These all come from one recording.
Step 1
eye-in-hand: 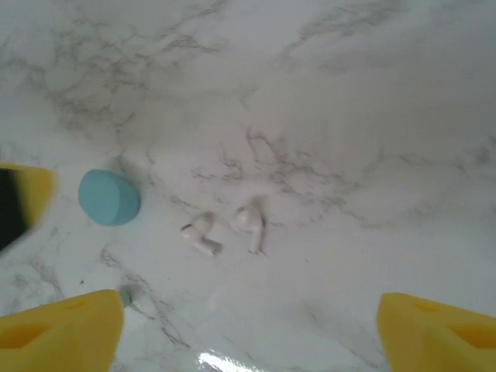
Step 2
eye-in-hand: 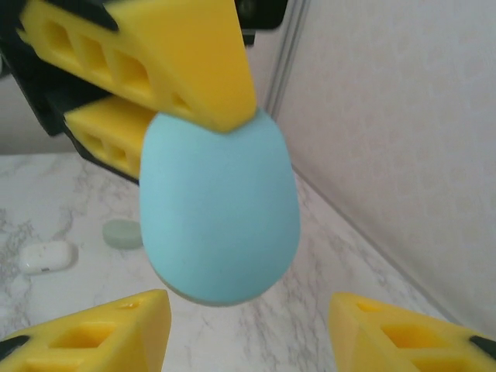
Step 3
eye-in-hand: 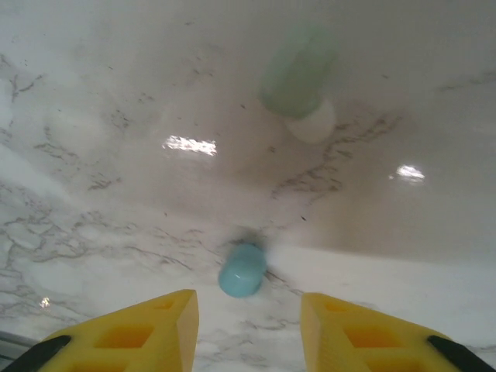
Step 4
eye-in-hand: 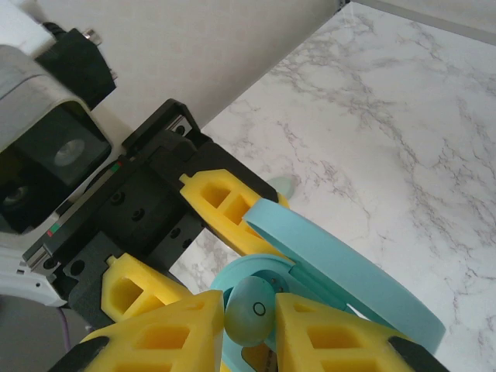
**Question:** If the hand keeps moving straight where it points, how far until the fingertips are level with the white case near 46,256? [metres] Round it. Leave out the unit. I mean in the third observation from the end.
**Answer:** 0.25

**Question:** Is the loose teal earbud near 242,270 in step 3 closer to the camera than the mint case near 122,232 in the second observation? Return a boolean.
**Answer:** true

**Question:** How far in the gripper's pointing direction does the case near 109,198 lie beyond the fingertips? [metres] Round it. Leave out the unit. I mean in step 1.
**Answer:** 0.15

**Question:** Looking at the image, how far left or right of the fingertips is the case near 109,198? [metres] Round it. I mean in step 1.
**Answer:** left 0.12

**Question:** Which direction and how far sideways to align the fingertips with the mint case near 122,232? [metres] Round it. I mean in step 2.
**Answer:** left 0.19

